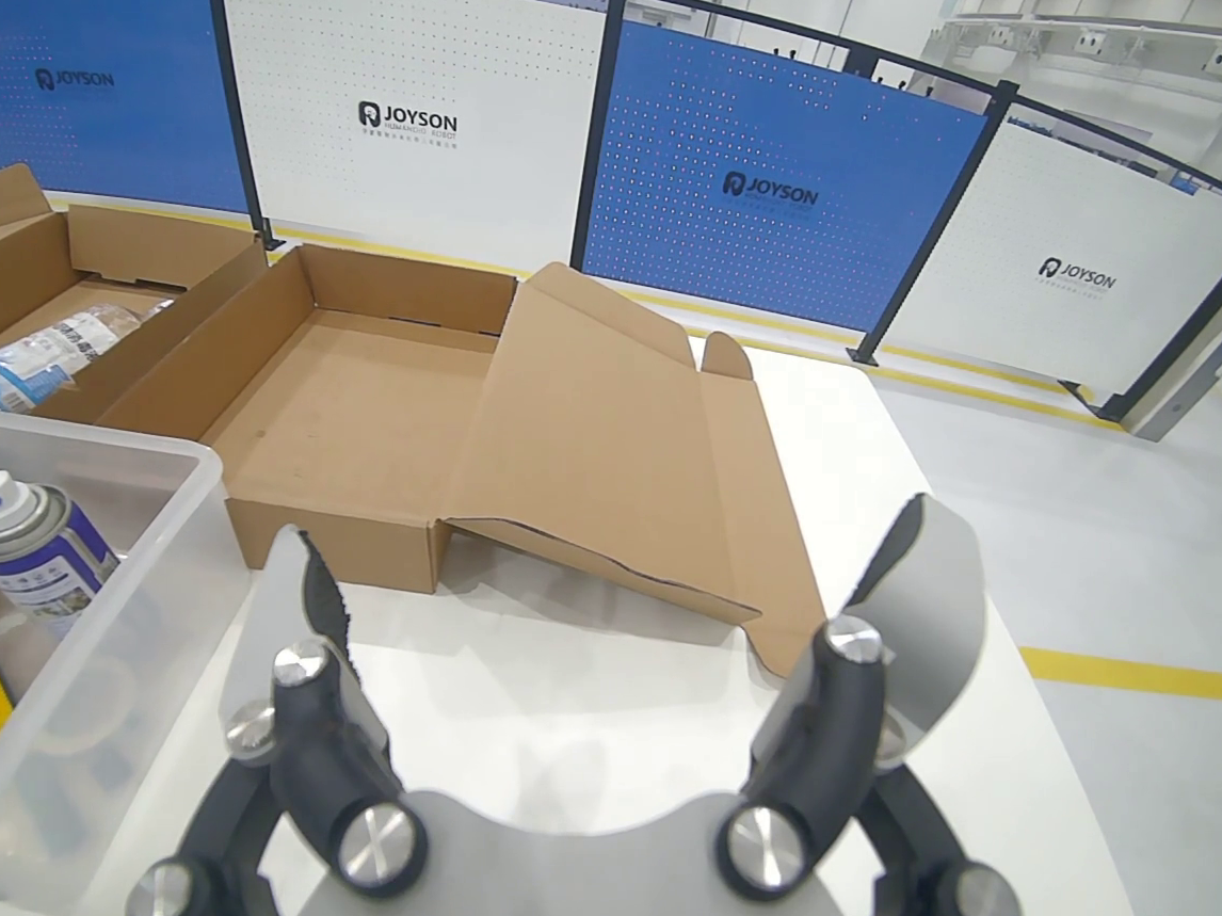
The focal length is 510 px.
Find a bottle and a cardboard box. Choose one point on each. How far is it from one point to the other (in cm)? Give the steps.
Bottle: at (97, 326), depth: about 34.5 cm
Cardboard box: at (363, 401), depth: about 43.1 cm
Offset across the image: about 16.9 cm
Depth offset = 43.1 - 34.5 = 8.6 cm
Total distance = sqrt(offset across the image^2 + depth offset^2) = sqrt(16.9^2 + 8.6^2) = 19.0 cm
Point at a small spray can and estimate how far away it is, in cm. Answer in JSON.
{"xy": [31, 537], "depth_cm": 19.4}
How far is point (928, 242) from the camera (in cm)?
216.3
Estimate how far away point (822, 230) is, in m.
2.188
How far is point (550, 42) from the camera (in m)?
1.812
